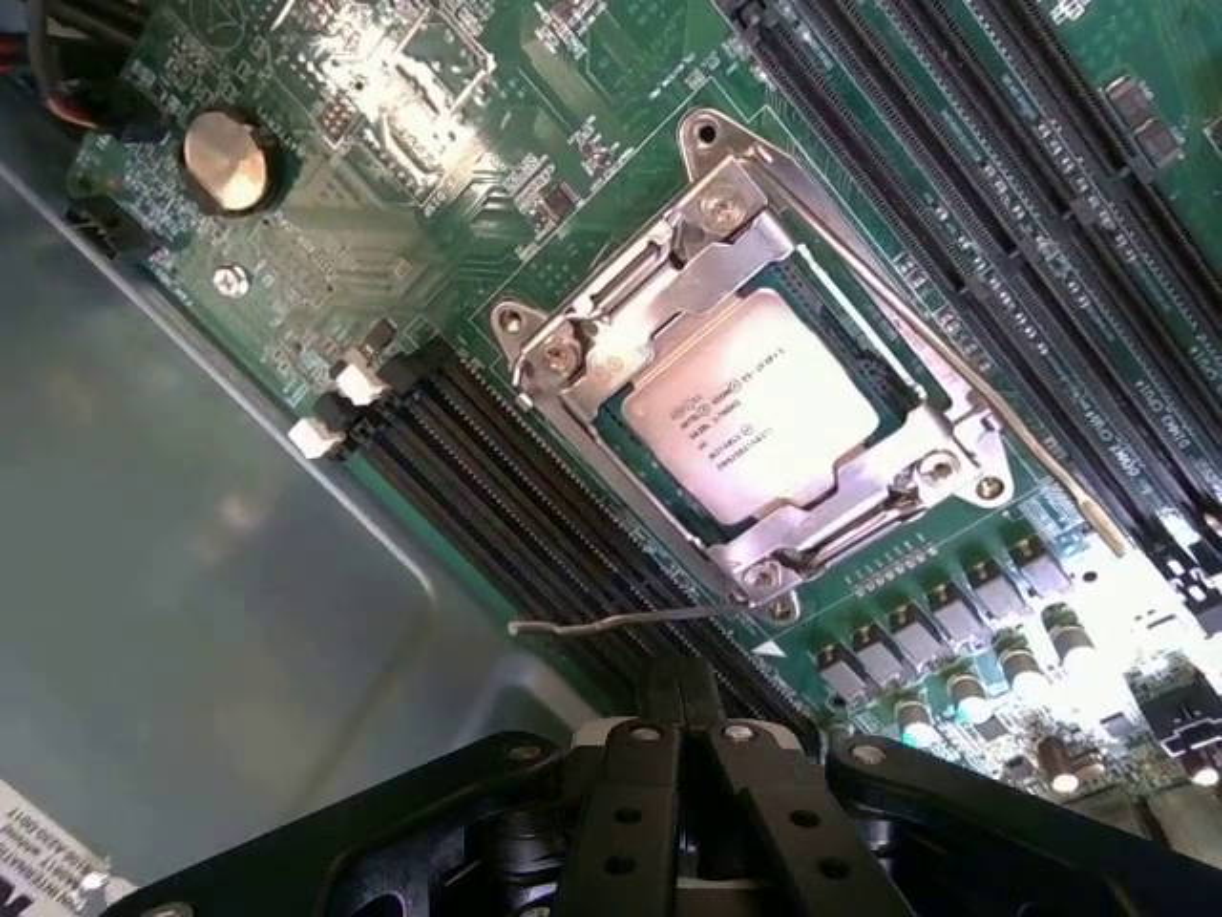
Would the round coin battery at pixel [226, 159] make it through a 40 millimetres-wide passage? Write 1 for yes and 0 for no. 1
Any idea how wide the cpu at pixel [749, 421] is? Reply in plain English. Around 42 millimetres across.
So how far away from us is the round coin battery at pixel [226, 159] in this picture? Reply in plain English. The camera is 159 millimetres from the round coin battery at pixel [226, 159].
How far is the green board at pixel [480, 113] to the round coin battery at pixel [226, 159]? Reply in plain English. Roughly 57 millimetres.
